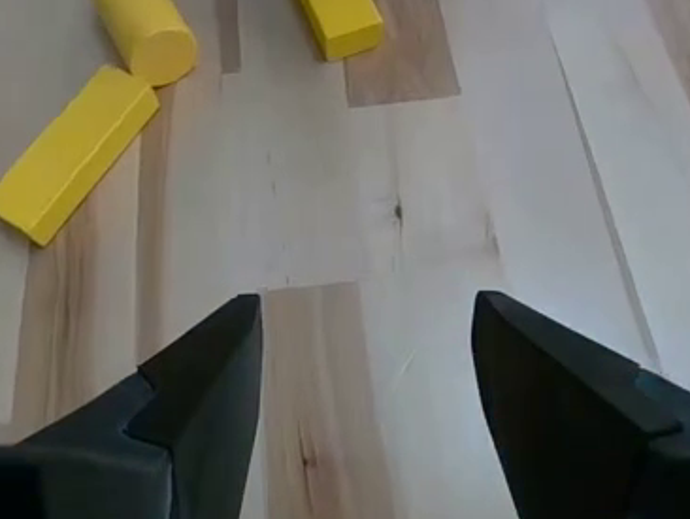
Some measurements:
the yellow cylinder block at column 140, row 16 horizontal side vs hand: left
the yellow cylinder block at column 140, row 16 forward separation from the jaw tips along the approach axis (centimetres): 16
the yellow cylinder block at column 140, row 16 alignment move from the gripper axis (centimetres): 8 left; 5 up
